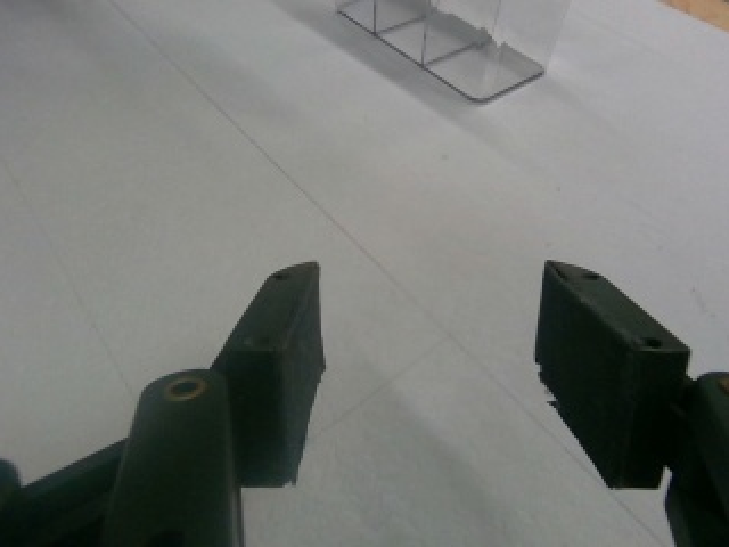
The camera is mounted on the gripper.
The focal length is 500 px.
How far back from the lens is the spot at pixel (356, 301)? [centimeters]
Close to 17.9 cm.

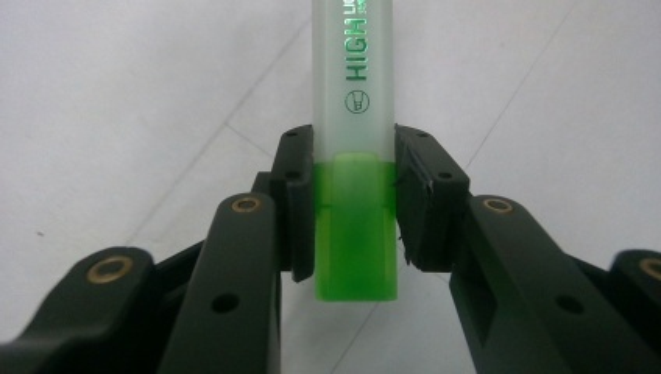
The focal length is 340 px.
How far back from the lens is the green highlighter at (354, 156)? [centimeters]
Close to 9.0 cm.

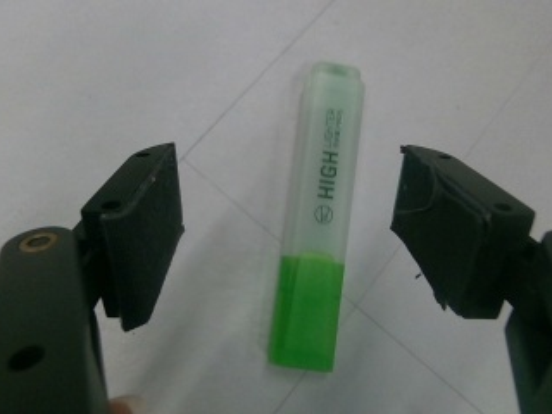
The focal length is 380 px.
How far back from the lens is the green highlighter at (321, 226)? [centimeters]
Close to 14.4 cm.

